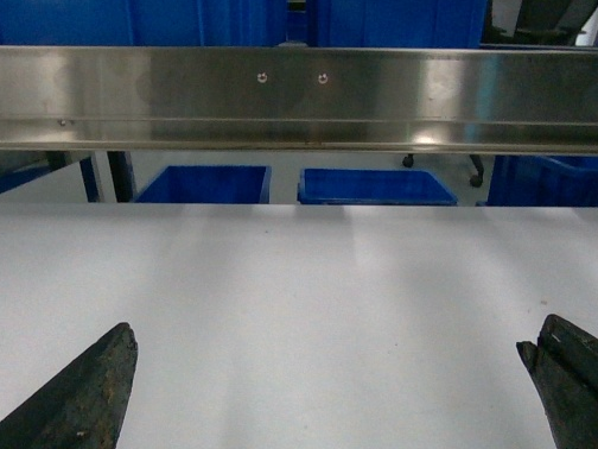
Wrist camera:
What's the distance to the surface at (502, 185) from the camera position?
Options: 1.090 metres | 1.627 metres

1.090 metres

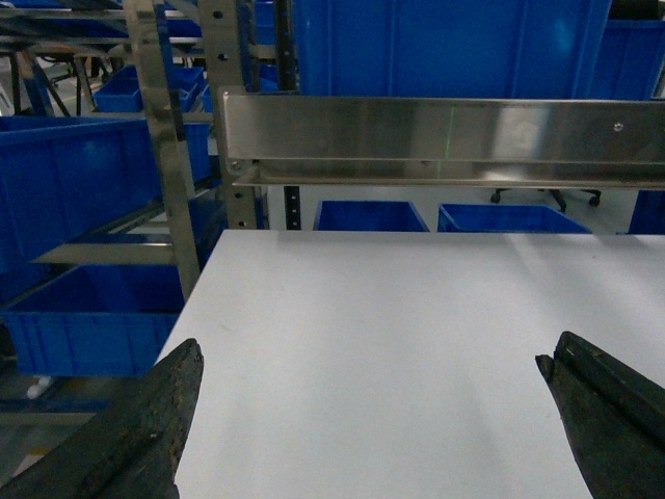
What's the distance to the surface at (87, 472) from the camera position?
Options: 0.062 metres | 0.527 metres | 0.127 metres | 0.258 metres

0.062 metres

